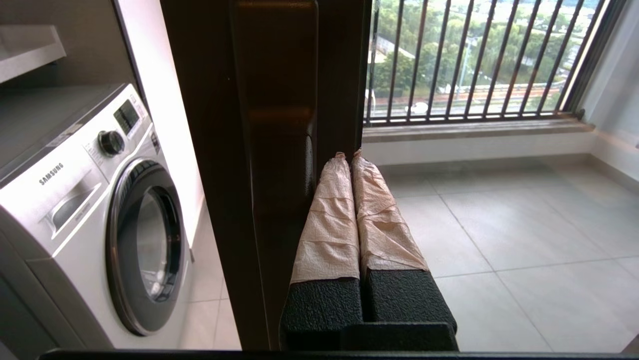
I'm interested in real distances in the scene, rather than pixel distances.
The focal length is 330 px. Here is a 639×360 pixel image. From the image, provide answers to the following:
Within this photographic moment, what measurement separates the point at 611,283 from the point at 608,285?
0.02 meters

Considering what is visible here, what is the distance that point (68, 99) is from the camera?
2.592 ft

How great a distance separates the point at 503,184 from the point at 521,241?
1.647 feet

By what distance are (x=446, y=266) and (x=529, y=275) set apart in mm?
378

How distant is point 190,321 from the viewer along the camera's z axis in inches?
49.59

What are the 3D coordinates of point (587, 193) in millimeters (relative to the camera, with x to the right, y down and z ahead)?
(1654, 51, 1987)

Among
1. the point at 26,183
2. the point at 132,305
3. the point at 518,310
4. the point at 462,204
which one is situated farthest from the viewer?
the point at 462,204

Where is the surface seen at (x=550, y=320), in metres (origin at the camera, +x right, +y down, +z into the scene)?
(0.939, 0.548, 1.307)

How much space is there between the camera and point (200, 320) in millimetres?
1273

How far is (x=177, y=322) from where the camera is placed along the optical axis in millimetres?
1073

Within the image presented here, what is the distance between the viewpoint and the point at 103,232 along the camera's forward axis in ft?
2.21

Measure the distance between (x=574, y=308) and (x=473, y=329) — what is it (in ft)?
1.58

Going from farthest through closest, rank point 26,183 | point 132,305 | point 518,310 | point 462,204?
1. point 462,204
2. point 518,310
3. point 132,305
4. point 26,183

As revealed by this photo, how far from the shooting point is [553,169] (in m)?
2.16

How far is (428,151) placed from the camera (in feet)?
6.73

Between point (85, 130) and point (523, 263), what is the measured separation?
1785 millimetres

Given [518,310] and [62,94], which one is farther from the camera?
[518,310]

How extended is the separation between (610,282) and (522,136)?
98.2cm

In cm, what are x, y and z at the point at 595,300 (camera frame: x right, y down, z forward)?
(119.1, 49.9, 139.0)

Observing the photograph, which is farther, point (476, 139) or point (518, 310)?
point (476, 139)

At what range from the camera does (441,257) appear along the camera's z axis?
62.16 inches

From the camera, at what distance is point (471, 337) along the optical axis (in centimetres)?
123.8

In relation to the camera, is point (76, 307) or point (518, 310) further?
point (518, 310)
